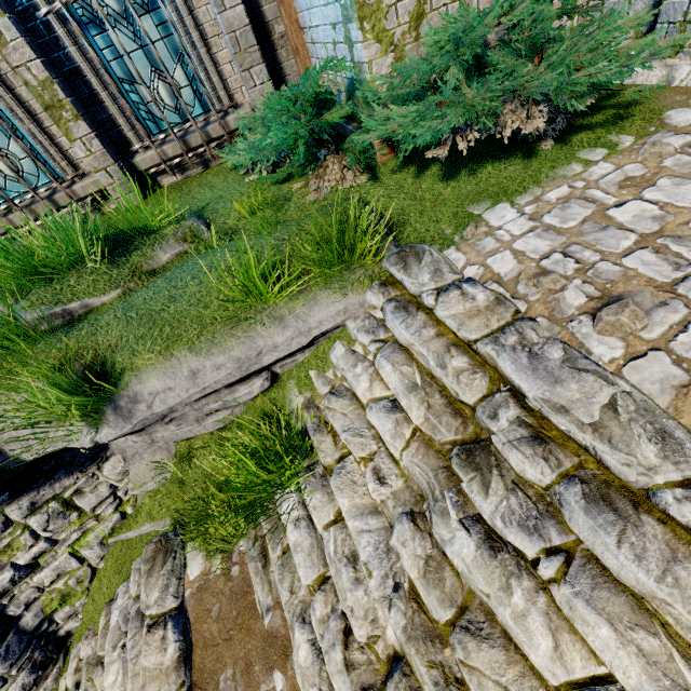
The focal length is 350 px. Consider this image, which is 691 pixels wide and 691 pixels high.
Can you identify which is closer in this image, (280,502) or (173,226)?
(280,502)

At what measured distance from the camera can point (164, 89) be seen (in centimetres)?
591

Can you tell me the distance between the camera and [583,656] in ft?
6.00

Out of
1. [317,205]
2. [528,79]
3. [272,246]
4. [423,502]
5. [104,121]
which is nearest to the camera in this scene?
[423,502]

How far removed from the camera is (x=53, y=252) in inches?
169

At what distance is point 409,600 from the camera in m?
2.50

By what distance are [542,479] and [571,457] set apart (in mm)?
224

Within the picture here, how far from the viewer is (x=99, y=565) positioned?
514 cm

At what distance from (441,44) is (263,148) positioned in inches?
107

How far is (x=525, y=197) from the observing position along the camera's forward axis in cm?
341

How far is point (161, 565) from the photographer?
417 centimetres

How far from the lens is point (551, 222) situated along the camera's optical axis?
3059 millimetres

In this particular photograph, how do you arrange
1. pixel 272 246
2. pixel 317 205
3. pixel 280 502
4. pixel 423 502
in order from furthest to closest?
pixel 317 205 > pixel 272 246 > pixel 280 502 > pixel 423 502

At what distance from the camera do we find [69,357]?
3.68 metres

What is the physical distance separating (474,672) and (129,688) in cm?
378

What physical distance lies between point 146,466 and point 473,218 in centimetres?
533

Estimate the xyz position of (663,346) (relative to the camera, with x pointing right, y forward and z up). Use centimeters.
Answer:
(194, 211, 0)

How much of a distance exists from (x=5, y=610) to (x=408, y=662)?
576cm

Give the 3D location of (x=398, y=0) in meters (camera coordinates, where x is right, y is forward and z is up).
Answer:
(0.58, 3.75, 3.74)

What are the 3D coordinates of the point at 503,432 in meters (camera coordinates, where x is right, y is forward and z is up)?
(1.05, 2.30, -0.58)

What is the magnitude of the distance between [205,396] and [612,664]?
12.1 ft

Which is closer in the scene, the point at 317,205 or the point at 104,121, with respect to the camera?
the point at 317,205
